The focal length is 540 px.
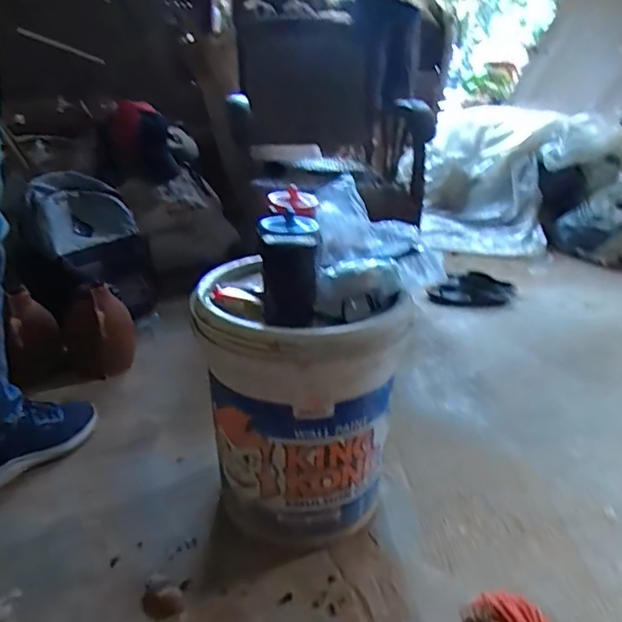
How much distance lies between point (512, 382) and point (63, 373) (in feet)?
3.281

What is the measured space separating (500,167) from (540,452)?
59.50 inches

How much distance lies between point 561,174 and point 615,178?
0.603 ft

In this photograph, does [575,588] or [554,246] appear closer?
[575,588]

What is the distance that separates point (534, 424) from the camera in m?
1.105

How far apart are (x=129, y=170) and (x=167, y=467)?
1.090m

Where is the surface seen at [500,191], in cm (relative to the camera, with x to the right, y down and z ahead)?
(77.5, -48.7, 222.7)

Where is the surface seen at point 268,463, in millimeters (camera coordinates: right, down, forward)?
(-59, 212, 760)

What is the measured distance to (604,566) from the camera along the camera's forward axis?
800 millimetres

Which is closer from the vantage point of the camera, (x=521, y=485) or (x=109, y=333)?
(x=521, y=485)

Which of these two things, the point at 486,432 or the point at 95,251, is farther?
the point at 95,251

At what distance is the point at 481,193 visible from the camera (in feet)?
7.484

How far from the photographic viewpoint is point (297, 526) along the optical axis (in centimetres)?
81.6

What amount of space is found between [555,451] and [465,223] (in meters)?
1.433

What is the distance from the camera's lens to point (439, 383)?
4.121ft

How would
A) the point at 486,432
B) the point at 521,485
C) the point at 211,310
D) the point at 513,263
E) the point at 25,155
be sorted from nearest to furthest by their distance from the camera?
the point at 211,310
the point at 521,485
the point at 486,432
the point at 25,155
the point at 513,263

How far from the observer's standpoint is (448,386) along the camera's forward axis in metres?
1.244

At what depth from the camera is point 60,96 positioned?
1.782 meters

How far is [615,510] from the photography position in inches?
35.50

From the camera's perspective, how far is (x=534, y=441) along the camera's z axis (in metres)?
1.057

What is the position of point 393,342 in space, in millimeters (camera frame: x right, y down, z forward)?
(110, 42, 723)

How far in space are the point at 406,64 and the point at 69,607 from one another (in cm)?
242.1

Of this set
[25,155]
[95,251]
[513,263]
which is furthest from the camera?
[513,263]
